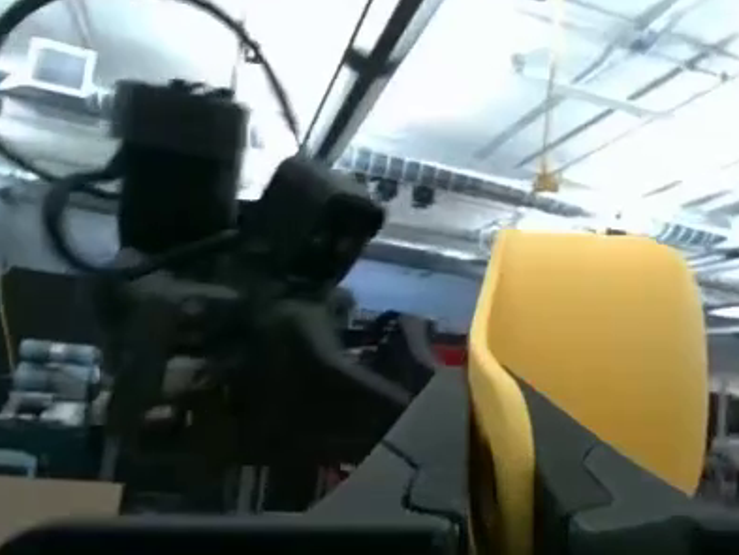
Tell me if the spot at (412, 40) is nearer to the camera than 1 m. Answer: no
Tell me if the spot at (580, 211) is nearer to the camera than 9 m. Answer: yes
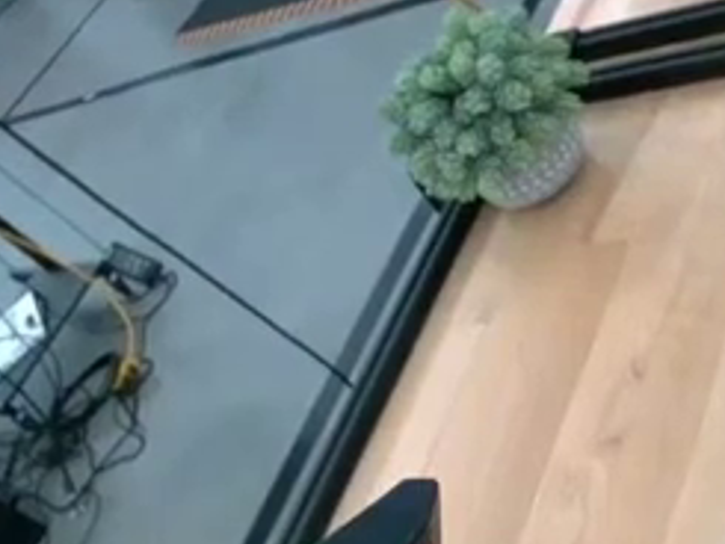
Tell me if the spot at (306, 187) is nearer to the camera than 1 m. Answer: no
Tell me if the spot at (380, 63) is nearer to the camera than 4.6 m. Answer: yes
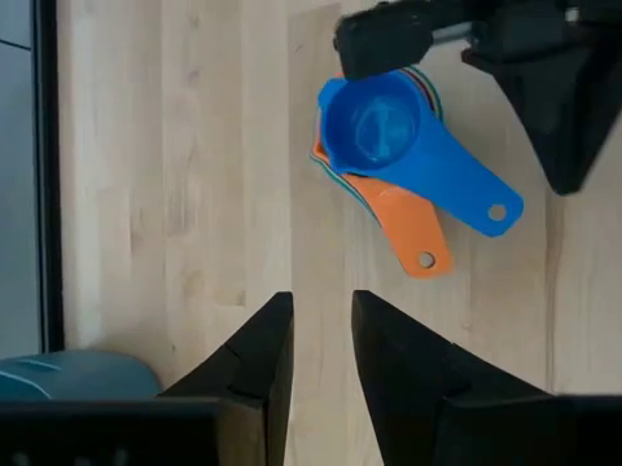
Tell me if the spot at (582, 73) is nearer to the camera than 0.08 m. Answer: no
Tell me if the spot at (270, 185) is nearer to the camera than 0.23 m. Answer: no
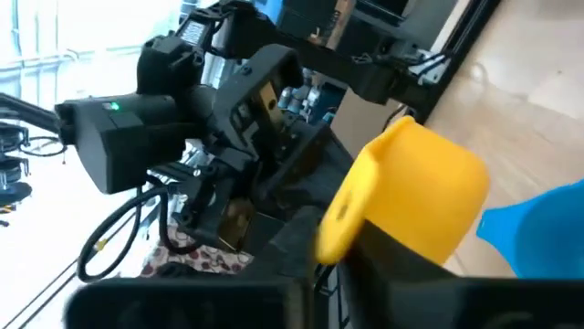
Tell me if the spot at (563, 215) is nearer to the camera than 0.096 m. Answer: no
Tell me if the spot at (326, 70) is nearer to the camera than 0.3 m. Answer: no
